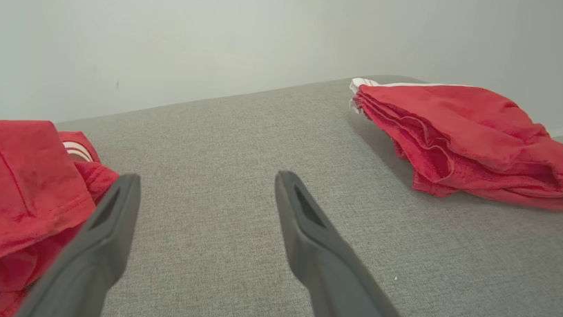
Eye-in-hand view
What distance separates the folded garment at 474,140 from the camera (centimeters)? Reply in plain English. The distance from the camera to the folded garment at 474,140 is 26.4 centimeters.
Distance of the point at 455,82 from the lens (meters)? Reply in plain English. The camera sees the point at 455,82 at a depth of 0.753 meters.
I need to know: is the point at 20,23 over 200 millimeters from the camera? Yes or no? Yes
